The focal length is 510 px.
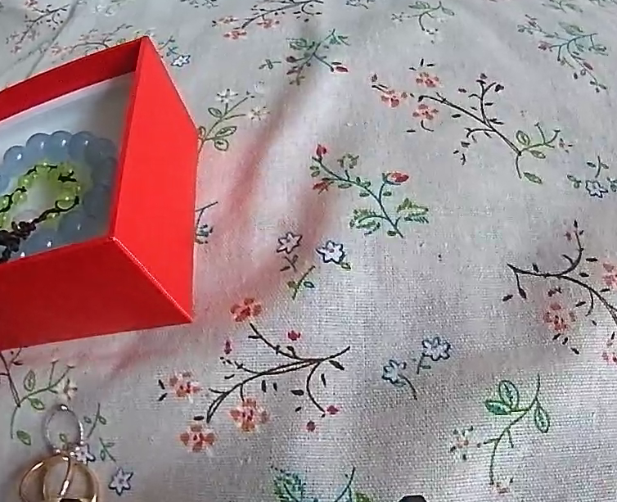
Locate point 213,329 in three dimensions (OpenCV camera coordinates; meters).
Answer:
(-0.031, 0.026, 0.164)

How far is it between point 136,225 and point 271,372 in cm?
6.2

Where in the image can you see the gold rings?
[57, 484]

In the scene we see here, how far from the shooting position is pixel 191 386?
0.15m

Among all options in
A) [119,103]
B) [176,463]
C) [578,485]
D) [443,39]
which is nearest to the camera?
[578,485]

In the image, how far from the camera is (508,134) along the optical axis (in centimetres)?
19.5

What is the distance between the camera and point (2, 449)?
0.15 m

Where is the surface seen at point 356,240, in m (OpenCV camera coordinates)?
(0.016, -0.004, 0.174)

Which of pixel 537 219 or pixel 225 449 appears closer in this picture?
pixel 225 449

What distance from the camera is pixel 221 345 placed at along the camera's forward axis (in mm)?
159

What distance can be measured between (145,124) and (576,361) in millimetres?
155

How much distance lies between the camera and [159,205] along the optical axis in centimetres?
15.6

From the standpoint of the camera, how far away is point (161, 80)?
6.90 inches

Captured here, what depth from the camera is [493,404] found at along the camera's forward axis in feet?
0.46

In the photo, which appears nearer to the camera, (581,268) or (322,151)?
(581,268)

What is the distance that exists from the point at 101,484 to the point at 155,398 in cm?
3.5

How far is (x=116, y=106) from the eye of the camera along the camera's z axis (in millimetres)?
171

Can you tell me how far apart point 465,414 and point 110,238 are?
0.11 metres
